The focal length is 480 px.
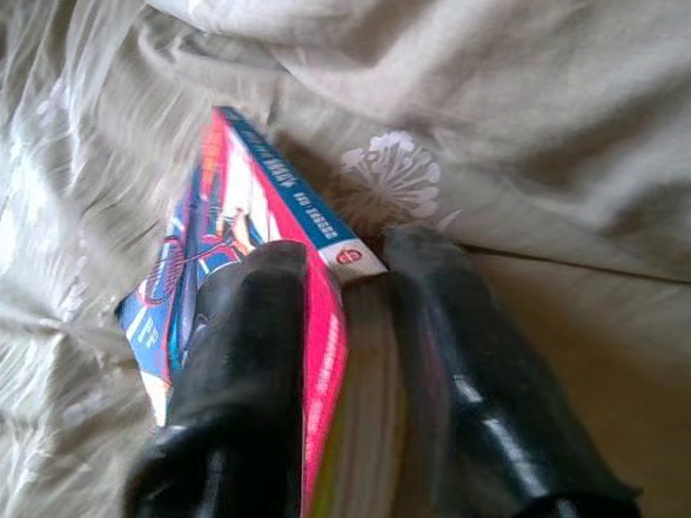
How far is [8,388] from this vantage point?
341 mm

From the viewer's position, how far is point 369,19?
5.82 inches

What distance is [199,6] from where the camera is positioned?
0.239m

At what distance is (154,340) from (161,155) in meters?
0.132

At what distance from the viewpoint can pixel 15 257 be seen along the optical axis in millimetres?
390

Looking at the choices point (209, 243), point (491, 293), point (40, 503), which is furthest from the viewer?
point (40, 503)

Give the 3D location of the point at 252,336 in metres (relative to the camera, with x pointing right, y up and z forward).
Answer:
(-0.013, -0.010, 0.062)

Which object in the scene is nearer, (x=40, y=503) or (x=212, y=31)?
(x=212, y=31)

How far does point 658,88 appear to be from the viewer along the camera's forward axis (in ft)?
0.316

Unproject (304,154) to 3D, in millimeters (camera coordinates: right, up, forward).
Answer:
(-21, 53, 236)

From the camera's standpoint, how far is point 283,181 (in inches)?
7.61

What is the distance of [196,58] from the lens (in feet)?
1.032

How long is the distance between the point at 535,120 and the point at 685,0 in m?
0.037

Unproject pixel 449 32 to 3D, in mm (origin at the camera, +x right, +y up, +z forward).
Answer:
(28, 62, 127)

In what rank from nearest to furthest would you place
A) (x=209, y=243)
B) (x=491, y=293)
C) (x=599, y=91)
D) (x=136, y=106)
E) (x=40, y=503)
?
(x=491, y=293) → (x=599, y=91) → (x=209, y=243) → (x=40, y=503) → (x=136, y=106)

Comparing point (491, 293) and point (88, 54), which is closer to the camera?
point (491, 293)

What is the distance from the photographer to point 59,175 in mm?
386

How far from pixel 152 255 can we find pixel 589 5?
269 mm

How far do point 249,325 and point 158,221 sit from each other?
0.880 ft

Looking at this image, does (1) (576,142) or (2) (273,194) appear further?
(2) (273,194)

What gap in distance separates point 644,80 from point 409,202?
112 mm

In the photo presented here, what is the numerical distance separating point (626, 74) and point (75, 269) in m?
0.347

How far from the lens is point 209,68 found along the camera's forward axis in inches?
12.00
